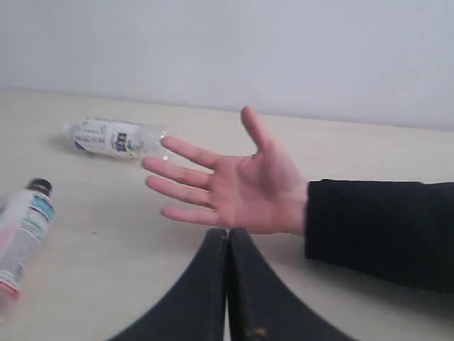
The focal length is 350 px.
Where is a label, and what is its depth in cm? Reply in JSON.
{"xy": [103, 136], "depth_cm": 58.6}
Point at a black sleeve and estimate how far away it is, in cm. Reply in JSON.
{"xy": [385, 230], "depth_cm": 30.8}
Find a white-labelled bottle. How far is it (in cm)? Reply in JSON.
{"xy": [118, 138], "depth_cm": 57.7}
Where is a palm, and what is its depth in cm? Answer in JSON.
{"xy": [254, 192], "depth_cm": 35.7}
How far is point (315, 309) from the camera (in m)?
0.371
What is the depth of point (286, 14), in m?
0.608
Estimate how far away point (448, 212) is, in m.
0.291
